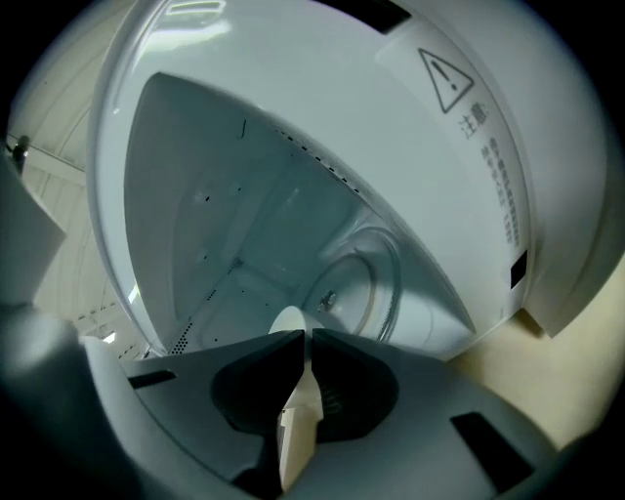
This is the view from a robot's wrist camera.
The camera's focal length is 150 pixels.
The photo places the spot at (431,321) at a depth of 8.8cm.
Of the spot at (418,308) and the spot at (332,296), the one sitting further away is the spot at (332,296).
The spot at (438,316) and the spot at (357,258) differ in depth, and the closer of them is the spot at (438,316).
